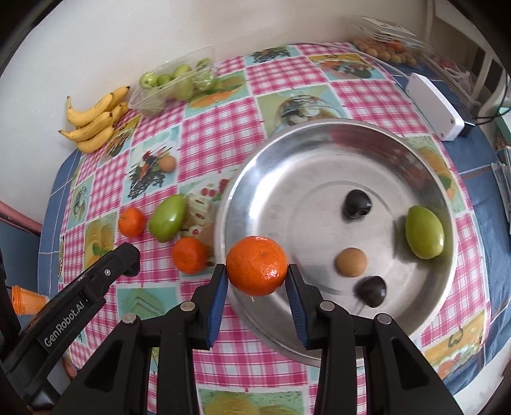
Tell me whether the steel bowl @ x=319, y=140 has to head closer to the camera or farther from the camera to reach the mandarin @ x=257, y=266.
(a) closer
(b) farther
a
Which direction in the image, down or up, should the steel bowl @ x=319, y=140 be moved toward the mandarin @ x=257, y=266?
(a) down
(b) up
a
Does the mandarin @ x=257, y=266 measure narrower than 2 cm?
(a) No
(b) Yes
a
